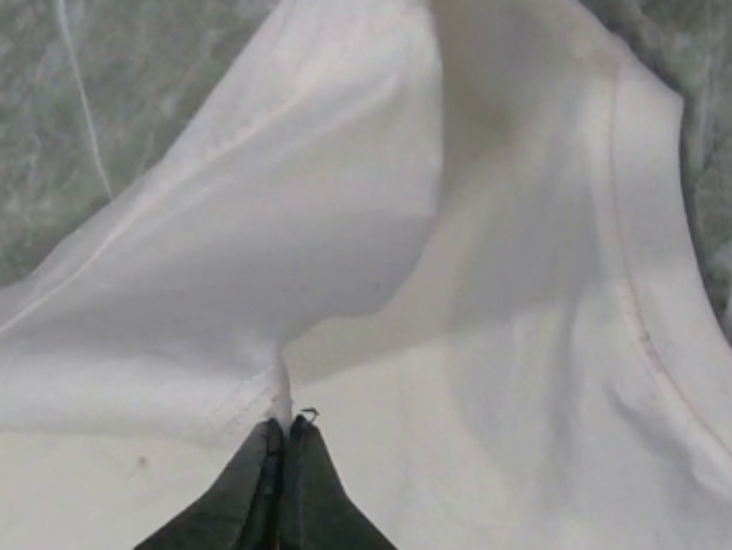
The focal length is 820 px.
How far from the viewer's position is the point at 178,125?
0.342 metres

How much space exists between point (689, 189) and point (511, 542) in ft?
0.484

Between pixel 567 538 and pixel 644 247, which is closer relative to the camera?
pixel 644 247

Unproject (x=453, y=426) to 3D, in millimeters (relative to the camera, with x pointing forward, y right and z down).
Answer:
(317, 34, 60)

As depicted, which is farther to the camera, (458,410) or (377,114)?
(458,410)

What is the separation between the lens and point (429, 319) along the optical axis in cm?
31.4

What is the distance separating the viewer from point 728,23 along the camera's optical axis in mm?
268

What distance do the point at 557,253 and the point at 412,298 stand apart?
0.185 ft

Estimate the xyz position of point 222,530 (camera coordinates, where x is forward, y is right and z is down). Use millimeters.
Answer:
(91, -17, 29)

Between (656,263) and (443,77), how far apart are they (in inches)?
3.80

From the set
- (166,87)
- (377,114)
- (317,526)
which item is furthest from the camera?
(166,87)

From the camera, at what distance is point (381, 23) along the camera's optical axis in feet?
0.870

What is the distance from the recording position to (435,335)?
0.314 m

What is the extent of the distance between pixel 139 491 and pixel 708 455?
0.249 metres

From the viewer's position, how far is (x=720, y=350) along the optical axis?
0.915ft

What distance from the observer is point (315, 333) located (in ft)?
1.088

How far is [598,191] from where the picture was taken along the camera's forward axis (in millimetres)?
285

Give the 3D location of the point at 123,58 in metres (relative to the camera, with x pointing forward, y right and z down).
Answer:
(0.347, -0.103, -0.091)

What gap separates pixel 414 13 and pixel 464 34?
29 millimetres

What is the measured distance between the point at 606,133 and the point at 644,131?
12 mm

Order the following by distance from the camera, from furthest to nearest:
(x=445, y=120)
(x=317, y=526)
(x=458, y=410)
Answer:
(x=458, y=410), (x=445, y=120), (x=317, y=526)

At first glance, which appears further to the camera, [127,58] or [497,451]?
[127,58]

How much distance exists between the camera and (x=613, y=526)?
0.989 feet
